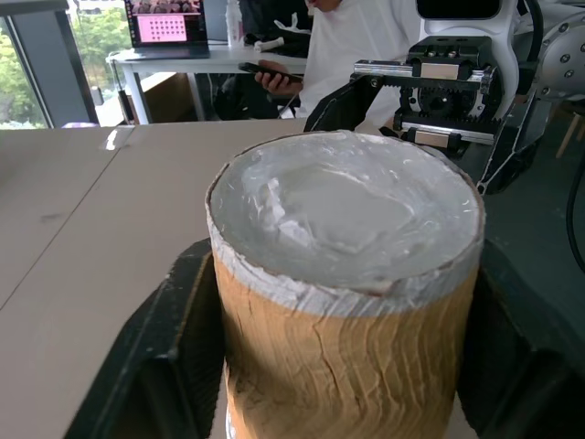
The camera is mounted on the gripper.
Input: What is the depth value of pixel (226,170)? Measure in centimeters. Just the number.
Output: 7.7
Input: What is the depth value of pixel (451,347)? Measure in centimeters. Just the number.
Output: 6.5
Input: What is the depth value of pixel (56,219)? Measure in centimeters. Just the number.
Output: 36.9
